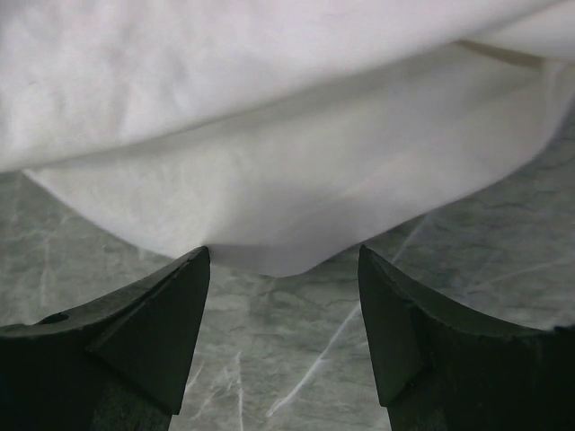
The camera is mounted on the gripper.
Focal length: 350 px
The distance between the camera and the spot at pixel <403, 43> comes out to 95 millimetres.
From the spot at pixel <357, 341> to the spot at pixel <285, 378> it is 48 millimetres.
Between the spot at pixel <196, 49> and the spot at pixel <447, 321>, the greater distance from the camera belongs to the spot at pixel <196, 49>.
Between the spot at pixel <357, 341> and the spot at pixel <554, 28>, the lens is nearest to the spot at pixel <554, 28>.
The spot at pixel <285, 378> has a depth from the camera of 194 millimetres.
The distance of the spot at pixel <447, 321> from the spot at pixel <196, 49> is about 95 millimetres.
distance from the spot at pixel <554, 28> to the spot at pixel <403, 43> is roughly 40 millimetres
